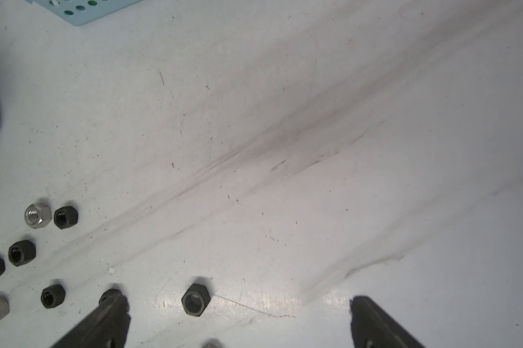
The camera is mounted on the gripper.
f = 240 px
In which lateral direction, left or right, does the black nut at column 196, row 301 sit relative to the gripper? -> left
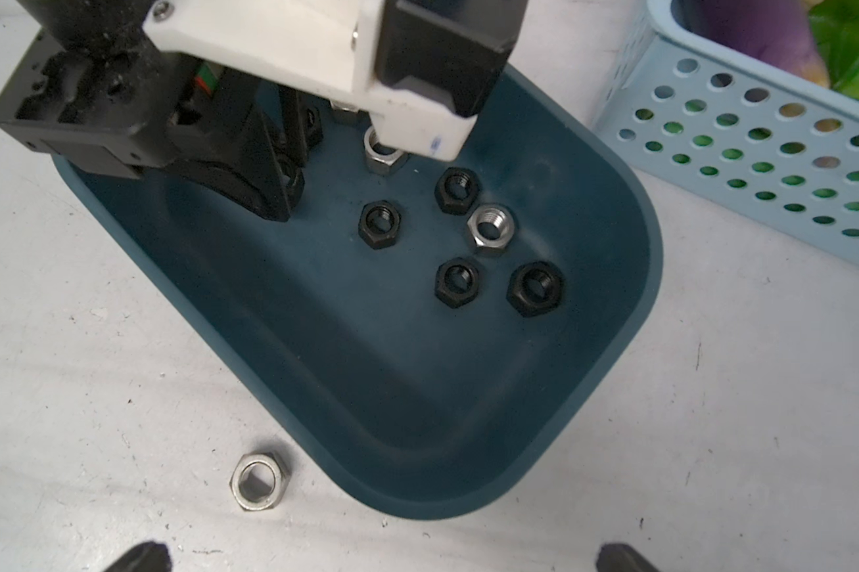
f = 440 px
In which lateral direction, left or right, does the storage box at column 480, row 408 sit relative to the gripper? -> right
